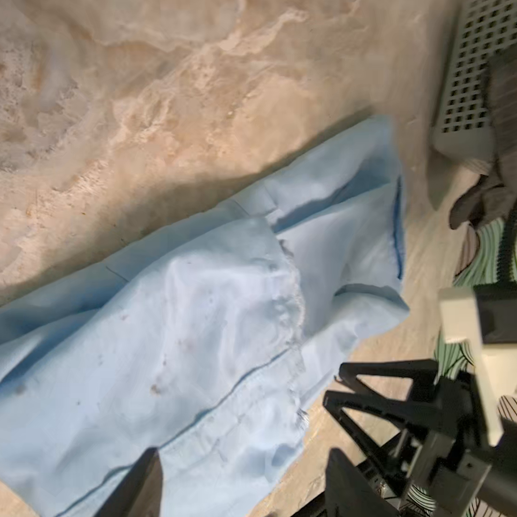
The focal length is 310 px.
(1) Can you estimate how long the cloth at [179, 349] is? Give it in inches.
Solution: Tip to tip, the cloth at [179, 349] measures about 17.3 inches.
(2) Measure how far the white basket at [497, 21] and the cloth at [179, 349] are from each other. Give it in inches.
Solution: The 3D distance between the white basket at [497, 21] and the cloth at [179, 349] comes to 19.1 inches.
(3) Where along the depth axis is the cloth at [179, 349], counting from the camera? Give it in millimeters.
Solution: From where the picture was taken, the cloth at [179, 349] is about 199 millimeters away.
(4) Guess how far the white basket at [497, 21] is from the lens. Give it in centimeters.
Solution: From the lens, the white basket at [497, 21] is about 35.6 centimeters away.
